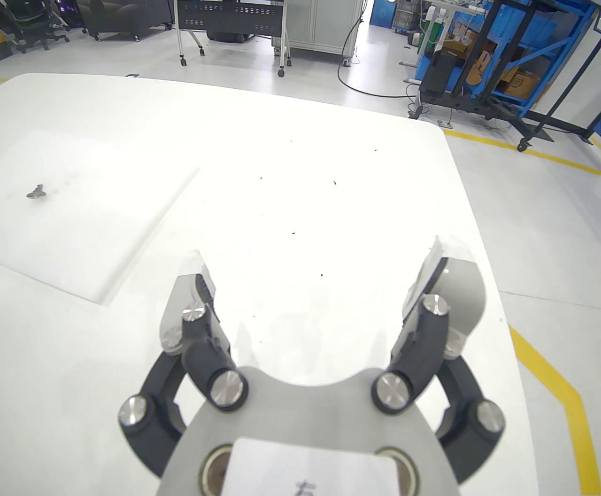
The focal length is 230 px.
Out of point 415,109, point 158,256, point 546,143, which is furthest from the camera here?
point 546,143

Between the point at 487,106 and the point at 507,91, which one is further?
the point at 507,91

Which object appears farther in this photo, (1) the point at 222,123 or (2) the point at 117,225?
(1) the point at 222,123

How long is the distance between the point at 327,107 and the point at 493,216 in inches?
54.31

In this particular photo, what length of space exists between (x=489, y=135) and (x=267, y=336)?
261.0 cm

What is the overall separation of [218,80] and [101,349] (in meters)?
2.728

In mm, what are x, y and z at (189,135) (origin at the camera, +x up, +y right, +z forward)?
(157, -178, 338)

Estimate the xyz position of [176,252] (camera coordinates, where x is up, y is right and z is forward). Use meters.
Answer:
(-0.016, -0.130, 0.222)

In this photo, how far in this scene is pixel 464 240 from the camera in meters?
0.272

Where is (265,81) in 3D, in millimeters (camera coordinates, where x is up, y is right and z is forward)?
(1569, -405, 2225)

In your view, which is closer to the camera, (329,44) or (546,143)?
(546,143)

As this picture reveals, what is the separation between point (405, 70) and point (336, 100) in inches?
62.56

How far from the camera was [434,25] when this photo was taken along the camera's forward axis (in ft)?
8.734

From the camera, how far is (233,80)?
2209 mm

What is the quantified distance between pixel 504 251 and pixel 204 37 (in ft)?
14.655

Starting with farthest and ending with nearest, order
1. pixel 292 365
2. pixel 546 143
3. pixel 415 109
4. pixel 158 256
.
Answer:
pixel 546 143, pixel 415 109, pixel 158 256, pixel 292 365

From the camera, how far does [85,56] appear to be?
2.588m

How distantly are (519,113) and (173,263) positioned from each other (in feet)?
10.300

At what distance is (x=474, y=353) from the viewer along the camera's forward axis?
19.8cm

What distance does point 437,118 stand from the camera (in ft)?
6.566

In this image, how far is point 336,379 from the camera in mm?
176

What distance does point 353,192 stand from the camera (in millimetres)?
298

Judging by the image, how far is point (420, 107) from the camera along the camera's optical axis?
1.725 meters
